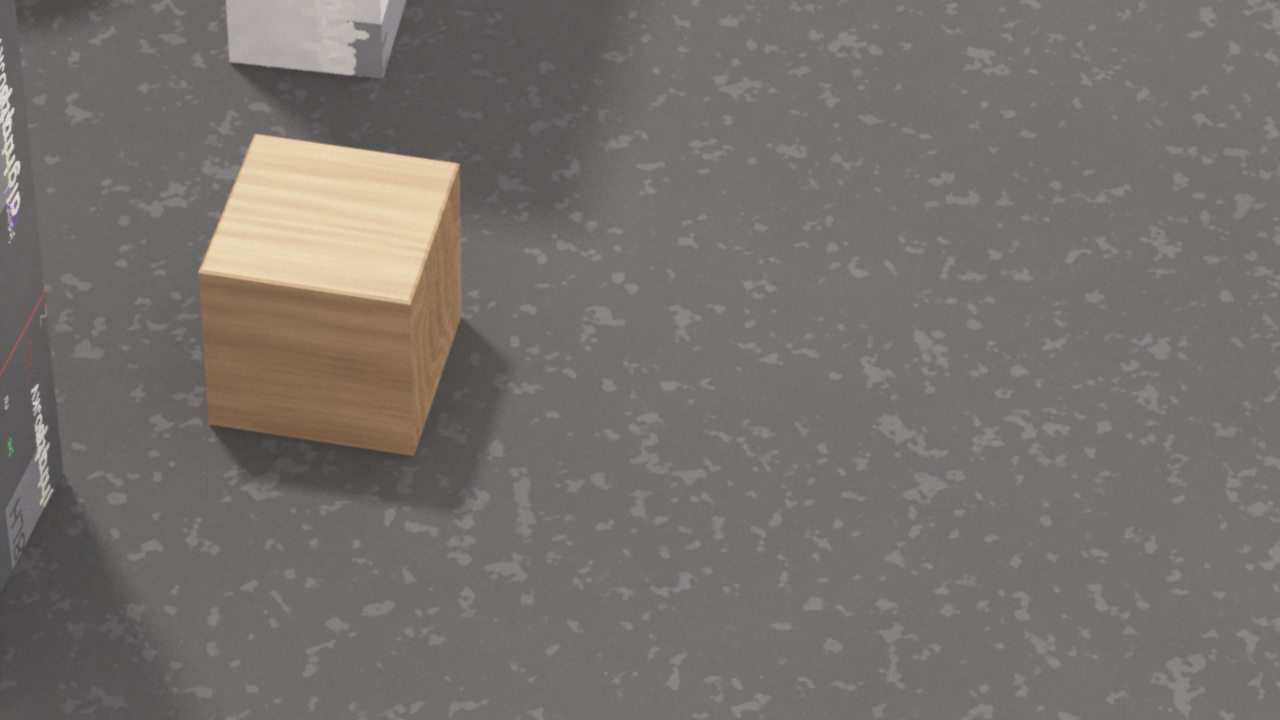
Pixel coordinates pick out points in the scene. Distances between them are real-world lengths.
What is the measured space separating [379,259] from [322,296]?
15mm

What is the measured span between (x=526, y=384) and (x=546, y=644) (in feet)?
0.253

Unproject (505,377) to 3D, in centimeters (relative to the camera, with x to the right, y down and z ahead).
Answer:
(-2.9, 0.4, 95.2)

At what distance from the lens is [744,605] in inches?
35.58

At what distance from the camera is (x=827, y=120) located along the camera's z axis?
101.7 cm

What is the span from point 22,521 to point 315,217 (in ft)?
0.291

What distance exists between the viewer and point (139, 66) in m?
1.026

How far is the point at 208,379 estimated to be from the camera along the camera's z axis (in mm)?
929

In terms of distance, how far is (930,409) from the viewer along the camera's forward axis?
947 mm

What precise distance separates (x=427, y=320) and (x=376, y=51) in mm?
114

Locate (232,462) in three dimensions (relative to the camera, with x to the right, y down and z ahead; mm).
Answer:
(-87, 22, 931)

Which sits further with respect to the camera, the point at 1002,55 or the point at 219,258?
the point at 1002,55

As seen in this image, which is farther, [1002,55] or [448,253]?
[1002,55]

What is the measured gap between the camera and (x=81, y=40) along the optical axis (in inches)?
40.66

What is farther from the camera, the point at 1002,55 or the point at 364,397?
the point at 1002,55

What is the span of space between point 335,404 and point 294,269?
0.113 ft

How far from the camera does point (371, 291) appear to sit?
904 millimetres

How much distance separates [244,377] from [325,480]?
2.8 centimetres

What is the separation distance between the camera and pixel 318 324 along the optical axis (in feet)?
2.991

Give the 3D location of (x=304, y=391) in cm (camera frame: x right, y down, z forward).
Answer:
(-7.1, 0.7, 92.6)

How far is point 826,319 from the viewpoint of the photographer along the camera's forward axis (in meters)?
0.967
